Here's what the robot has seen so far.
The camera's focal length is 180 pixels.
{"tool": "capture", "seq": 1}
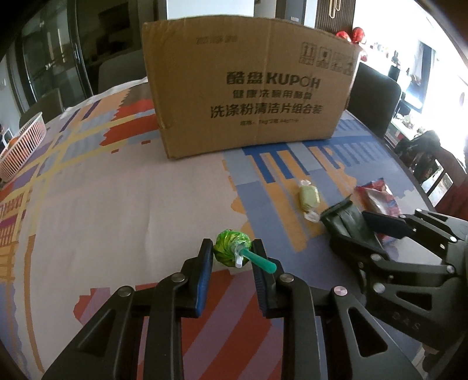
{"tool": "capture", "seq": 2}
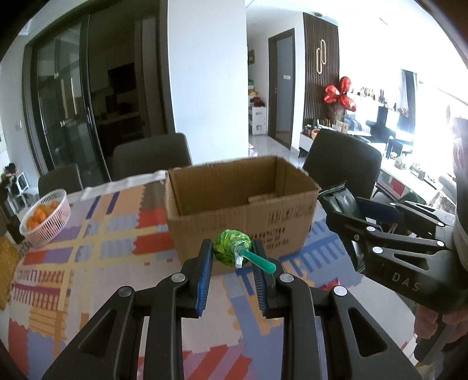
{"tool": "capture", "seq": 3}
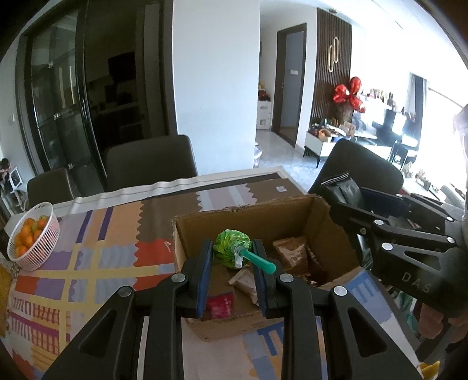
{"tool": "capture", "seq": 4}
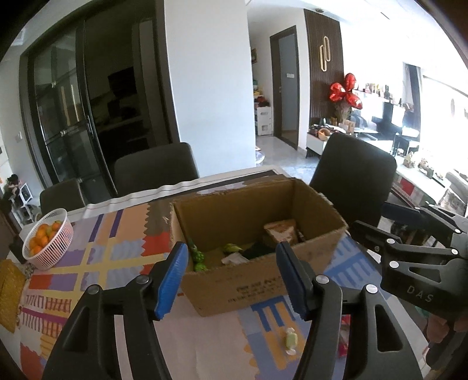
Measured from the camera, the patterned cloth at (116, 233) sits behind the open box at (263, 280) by 22.5 centimetres.
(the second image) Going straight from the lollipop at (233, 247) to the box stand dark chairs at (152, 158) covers 75.2 centimetres.
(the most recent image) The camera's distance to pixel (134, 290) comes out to 6.7 centimetres.
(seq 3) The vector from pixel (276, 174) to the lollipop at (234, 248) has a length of 55.3 centimetres.
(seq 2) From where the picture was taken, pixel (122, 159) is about 69.9 centimetres away.
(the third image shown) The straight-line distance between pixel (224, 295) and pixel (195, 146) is 119.8 centimetres.
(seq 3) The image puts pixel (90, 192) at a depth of 139.6 centimetres.
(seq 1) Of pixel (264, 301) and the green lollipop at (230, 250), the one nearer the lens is pixel (264, 301).
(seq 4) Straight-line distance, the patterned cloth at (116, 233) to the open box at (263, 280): 43.7 centimetres.
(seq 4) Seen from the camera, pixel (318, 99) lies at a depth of 203.1 centimetres.
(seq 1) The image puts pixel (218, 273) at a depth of 12.8 centimetres.
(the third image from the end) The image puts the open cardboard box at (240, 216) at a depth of 23.2 centimetres.
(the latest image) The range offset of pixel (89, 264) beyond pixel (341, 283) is 6.4 centimetres.
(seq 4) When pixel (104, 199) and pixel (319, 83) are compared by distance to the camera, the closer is pixel (104, 199).
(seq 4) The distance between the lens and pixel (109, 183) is 138.8 centimetres.
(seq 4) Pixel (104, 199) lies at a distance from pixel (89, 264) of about 148.8 centimetres.
